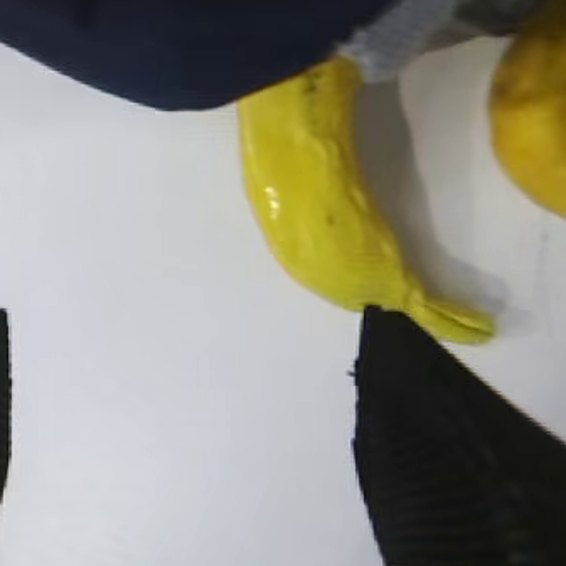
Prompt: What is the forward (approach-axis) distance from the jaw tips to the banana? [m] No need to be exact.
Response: 0.10 m

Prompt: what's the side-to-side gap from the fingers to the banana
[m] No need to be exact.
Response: 0.04 m right

